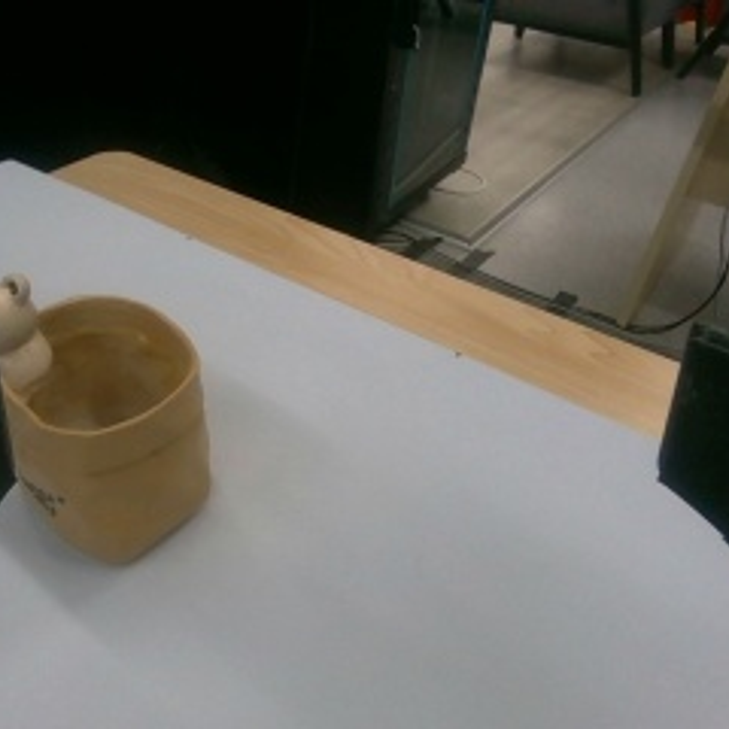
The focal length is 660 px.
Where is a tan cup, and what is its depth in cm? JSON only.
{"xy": [101, 332], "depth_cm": 26.7}
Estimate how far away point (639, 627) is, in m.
0.244
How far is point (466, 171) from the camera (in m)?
2.248
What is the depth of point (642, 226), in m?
1.978
